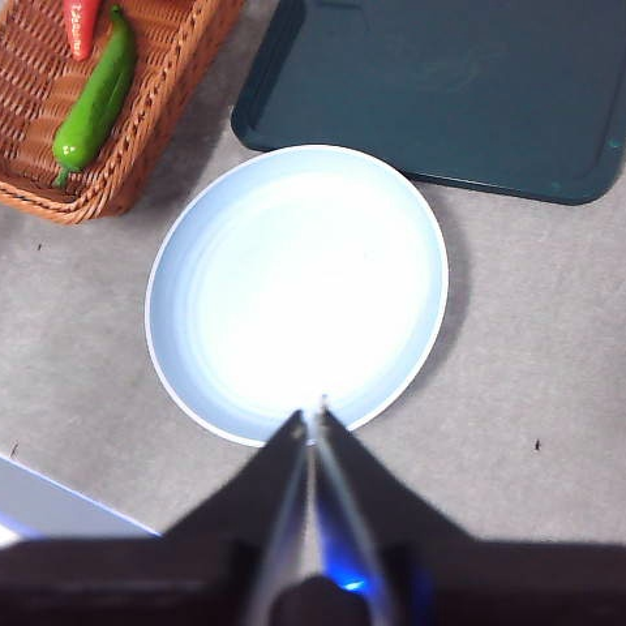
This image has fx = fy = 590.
(1) Depth reading at the blue plate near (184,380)? Tell me briefly.
Solution: The depth is 395 millimetres.
(2) From the wrist camera view, is the blue plate on the gripper's left side? Reply YES or NO.
Solution: YES
